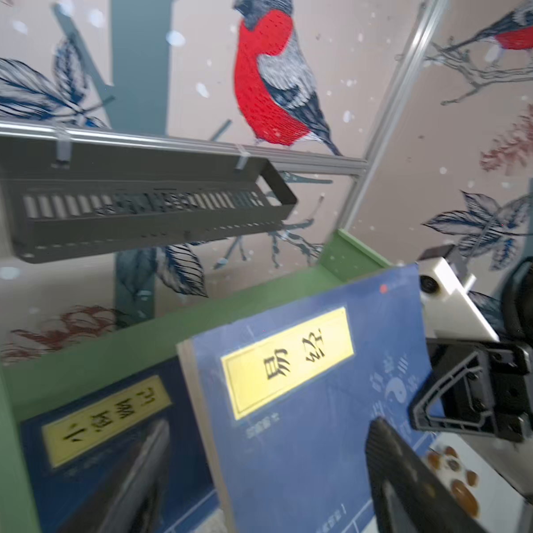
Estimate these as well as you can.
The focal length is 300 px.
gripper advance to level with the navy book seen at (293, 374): 0.056 metres
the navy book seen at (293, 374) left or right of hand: Right
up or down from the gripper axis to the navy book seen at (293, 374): Down
